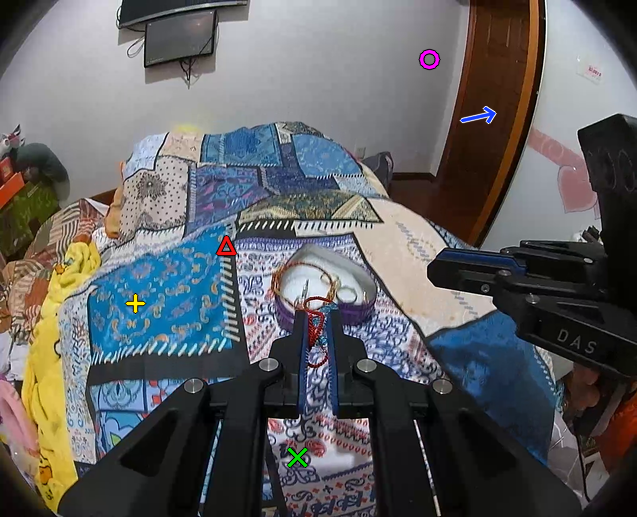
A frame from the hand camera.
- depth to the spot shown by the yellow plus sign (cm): 22
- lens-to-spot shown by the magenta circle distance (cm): 129
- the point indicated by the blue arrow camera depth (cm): 124
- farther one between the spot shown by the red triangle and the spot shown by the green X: spot shown by the red triangle
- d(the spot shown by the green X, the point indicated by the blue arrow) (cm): 210
